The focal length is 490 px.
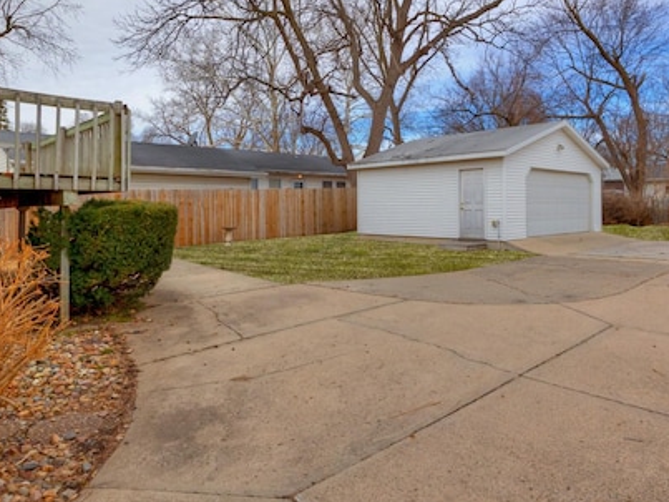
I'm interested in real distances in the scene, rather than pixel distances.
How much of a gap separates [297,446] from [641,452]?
5.71ft

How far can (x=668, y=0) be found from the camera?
2267cm

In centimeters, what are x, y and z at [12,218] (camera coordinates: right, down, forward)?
(-747, -79, 1152)

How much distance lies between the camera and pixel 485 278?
7716 millimetres

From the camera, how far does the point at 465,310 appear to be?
5.58 m

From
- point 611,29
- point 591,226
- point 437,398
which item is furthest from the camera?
point 611,29

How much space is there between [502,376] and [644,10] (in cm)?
2820

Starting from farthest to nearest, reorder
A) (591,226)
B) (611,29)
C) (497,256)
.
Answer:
1. (611,29)
2. (591,226)
3. (497,256)

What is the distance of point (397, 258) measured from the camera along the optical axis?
10376 millimetres

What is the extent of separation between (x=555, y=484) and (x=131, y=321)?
4.61 m

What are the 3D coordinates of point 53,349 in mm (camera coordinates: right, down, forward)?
(-2463, 853, 4439)

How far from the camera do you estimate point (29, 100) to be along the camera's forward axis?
4.79 m

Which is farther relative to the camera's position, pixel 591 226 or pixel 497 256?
pixel 591 226

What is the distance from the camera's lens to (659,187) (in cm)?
2174

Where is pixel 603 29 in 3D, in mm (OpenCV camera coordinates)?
(14264, -11765, 24484)

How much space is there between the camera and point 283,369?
389 centimetres

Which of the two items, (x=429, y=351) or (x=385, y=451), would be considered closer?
(x=385, y=451)

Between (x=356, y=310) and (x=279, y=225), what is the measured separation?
417 inches

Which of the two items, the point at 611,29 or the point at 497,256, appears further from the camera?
the point at 611,29

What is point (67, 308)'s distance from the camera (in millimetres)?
5277

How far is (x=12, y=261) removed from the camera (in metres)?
2.50

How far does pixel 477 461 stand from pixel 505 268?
6852 millimetres

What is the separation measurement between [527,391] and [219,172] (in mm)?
18461
